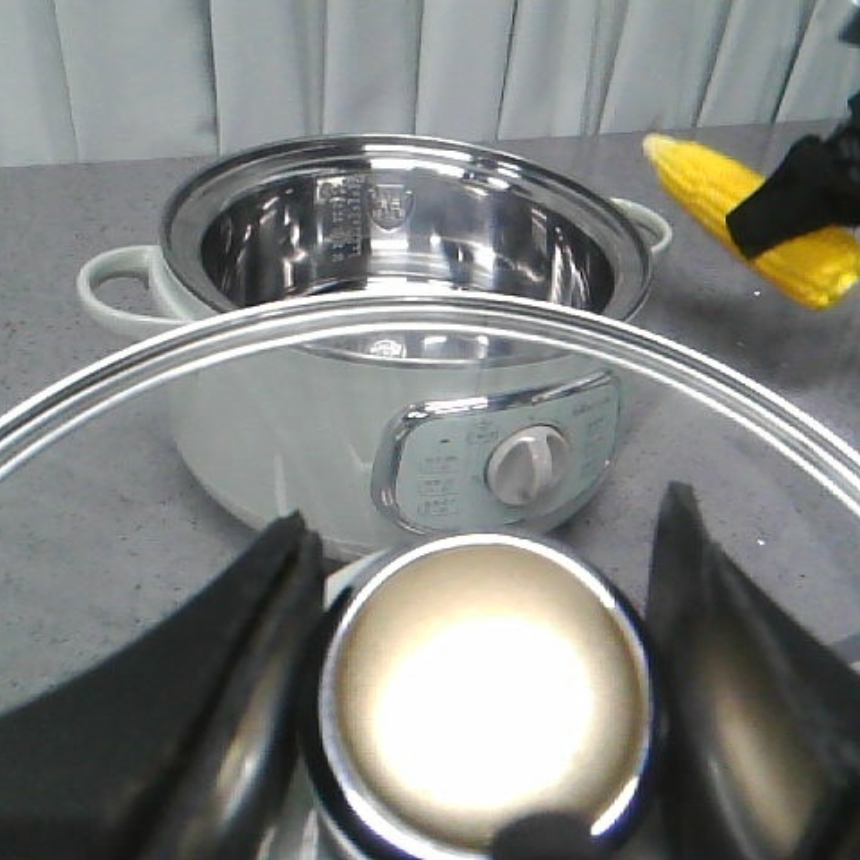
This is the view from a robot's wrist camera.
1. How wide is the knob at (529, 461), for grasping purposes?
I'd say 0.038 metres.
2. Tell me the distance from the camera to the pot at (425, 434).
Maybe 0.353 metres.
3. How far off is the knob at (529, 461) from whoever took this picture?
It's 0.370 metres away.
